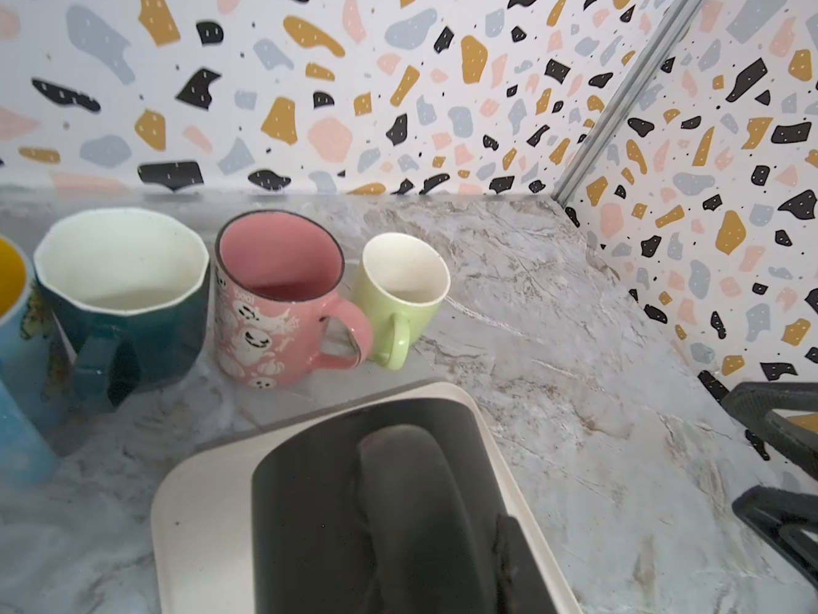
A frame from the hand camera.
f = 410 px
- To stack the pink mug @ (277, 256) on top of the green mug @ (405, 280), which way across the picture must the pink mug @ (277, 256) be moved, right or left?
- right
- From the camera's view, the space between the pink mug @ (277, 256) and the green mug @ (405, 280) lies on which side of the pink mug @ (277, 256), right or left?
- right
